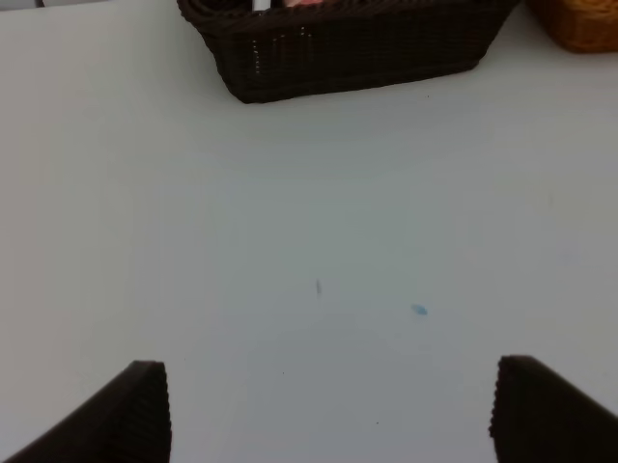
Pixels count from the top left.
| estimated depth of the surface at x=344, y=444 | 0.357 m. |
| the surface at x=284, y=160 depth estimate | 0.502 m. |
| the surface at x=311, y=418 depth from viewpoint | 0.366 m. |
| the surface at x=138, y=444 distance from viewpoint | 0.104 m. |
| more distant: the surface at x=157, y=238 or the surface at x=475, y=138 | The surface at x=475, y=138. |
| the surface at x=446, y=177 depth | 0.494 m. |
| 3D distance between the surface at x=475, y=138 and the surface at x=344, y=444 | 0.297 m. |
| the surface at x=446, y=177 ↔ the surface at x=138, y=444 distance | 0.423 m. |
